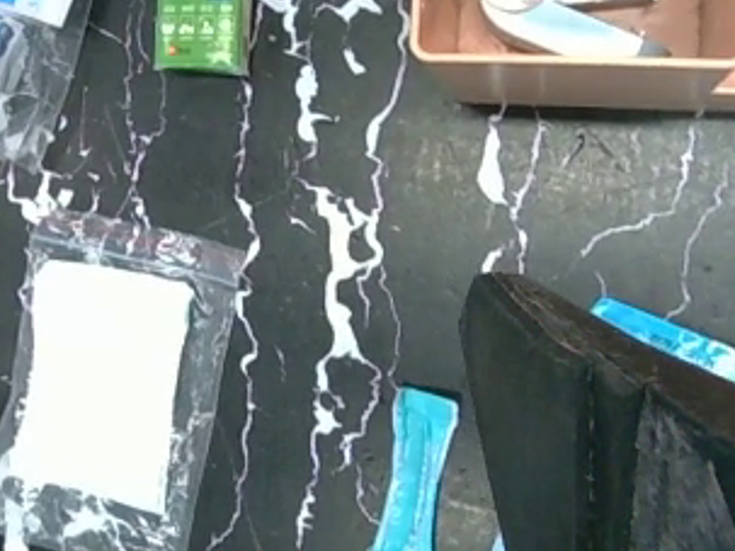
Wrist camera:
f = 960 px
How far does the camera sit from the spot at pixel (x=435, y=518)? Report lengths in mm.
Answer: about 350 millimetres
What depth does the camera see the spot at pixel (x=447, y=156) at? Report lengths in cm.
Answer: about 34.7 centimetres
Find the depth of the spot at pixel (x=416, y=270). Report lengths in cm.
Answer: about 35.0 centimetres
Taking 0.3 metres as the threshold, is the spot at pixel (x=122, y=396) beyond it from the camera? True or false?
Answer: true
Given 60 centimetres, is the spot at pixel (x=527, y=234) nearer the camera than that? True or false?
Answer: true
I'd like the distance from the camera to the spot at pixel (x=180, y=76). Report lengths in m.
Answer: about 0.365 metres
